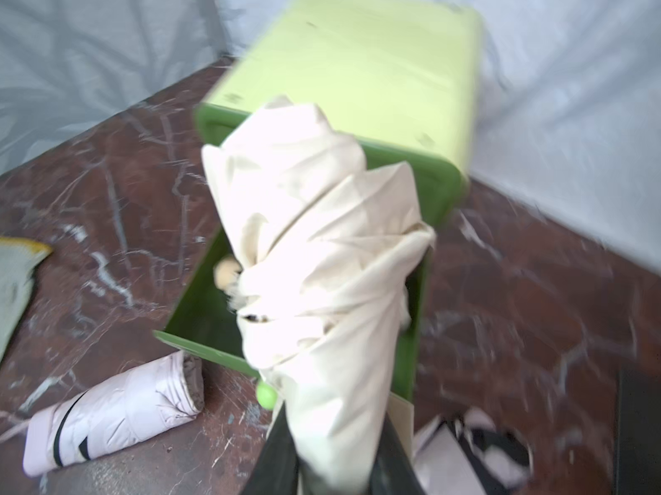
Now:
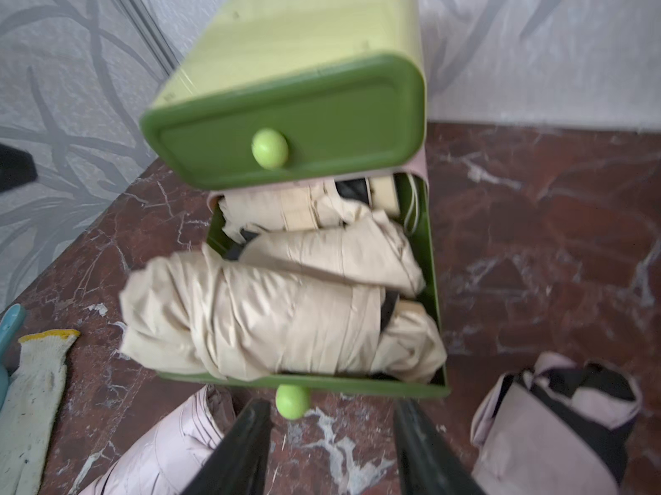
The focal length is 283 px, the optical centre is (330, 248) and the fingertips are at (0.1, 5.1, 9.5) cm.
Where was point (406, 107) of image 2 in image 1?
[441, 198]
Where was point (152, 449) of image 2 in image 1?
[122, 395]
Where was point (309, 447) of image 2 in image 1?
[263, 427]
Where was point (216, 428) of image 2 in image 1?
[187, 393]
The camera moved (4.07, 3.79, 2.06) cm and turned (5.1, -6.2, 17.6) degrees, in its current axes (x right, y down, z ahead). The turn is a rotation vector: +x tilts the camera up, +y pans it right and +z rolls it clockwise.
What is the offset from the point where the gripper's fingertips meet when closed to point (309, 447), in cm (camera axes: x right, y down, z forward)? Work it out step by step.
In image 1: (263, 427)
Lens distortion: small, but non-square pixels can throw off triangulation
Estimated depth ≈ 25.7 cm
Right of the camera ≈ -1.9 cm
Down from the camera ≈ 16.9 cm
Offset = (right, down, depth) - fingertips = (-1.9, 16.9, 25.7) - (0.1, 5.1, 9.5) = (-2.0, 11.8, 16.2) cm
Is that point where the fingertips would close? no
